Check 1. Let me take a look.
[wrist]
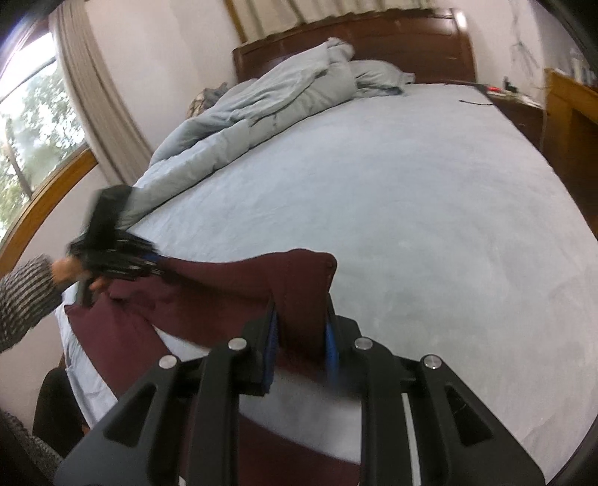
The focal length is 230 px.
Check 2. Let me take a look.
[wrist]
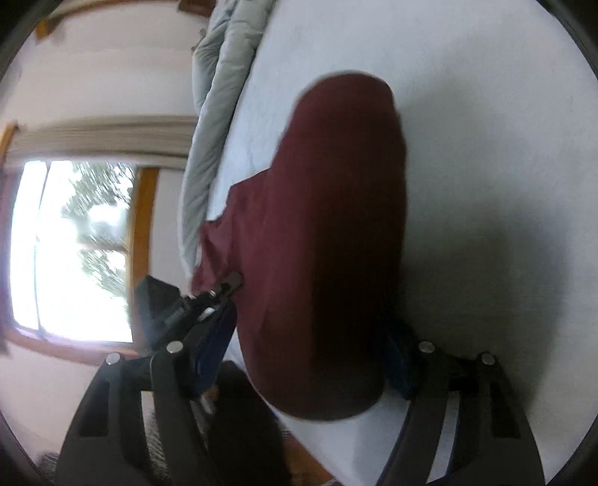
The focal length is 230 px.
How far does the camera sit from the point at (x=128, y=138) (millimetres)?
Roughly 1062 millimetres.
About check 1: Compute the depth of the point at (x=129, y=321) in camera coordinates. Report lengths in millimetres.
Roughly 373 millimetres.
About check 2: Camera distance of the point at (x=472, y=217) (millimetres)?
Roughly 63 millimetres.
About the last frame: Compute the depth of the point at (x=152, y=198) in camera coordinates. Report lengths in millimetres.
Roughly 1269 millimetres.
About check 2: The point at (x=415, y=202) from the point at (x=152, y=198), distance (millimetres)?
Roughly 1593 millimetres.
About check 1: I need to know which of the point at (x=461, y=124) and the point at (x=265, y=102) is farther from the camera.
The point at (x=265, y=102).
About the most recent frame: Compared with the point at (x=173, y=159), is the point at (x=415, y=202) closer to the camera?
Yes.
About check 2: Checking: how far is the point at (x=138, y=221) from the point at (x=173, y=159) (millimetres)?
Roughly 474 millimetres.
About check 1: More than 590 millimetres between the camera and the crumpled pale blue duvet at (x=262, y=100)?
Yes.
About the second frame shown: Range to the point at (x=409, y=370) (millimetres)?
Roughly 63 millimetres.
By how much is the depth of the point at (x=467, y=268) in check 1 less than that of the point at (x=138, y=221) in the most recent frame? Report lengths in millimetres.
992 millimetres.
